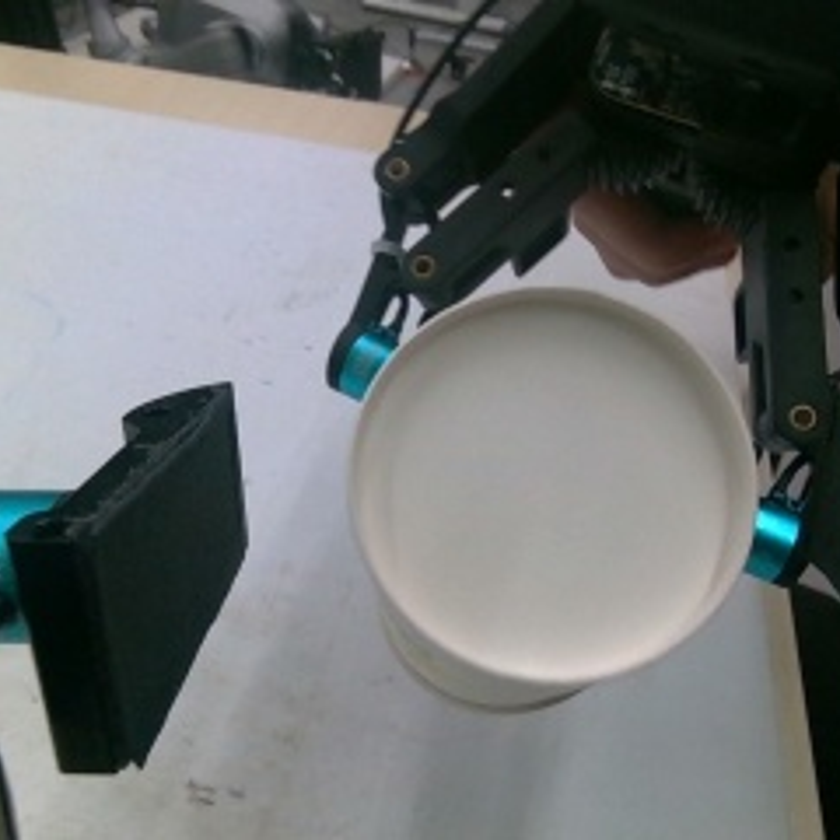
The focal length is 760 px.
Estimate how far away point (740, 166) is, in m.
0.148
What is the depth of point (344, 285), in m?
0.378
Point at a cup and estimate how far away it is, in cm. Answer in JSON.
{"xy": [554, 474], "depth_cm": 10.0}
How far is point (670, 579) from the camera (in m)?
0.106
